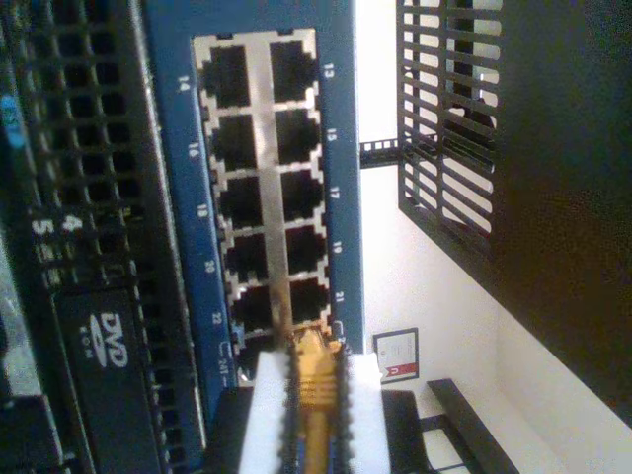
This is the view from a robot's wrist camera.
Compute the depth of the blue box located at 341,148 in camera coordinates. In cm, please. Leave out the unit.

14.0

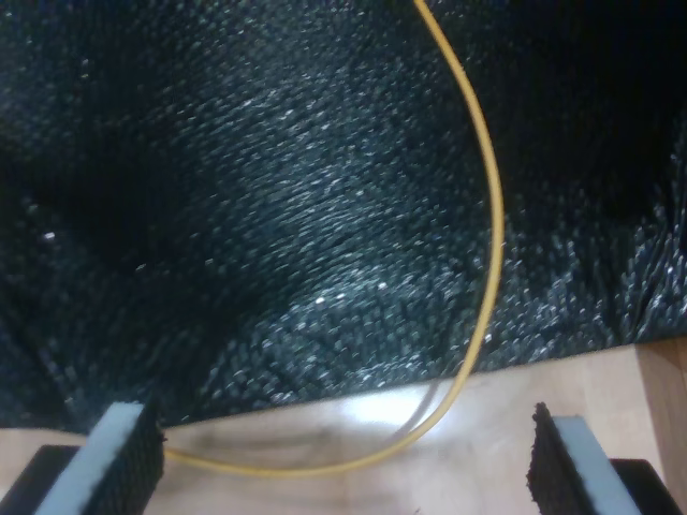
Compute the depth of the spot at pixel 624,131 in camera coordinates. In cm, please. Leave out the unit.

43.9

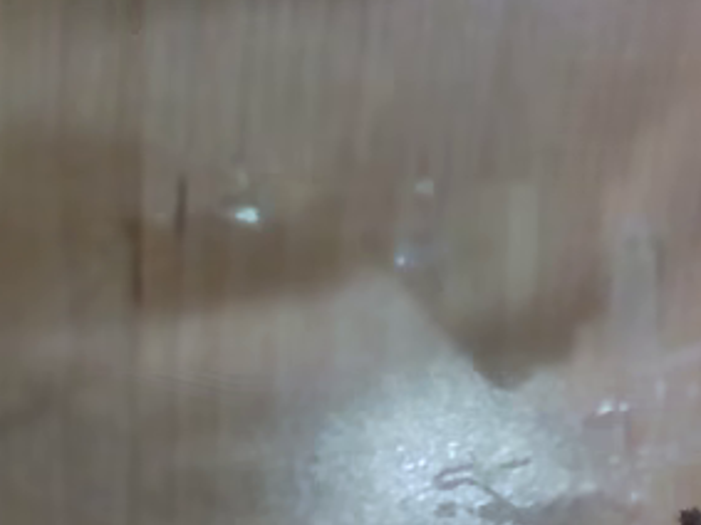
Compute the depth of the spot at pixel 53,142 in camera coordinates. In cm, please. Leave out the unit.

15.5

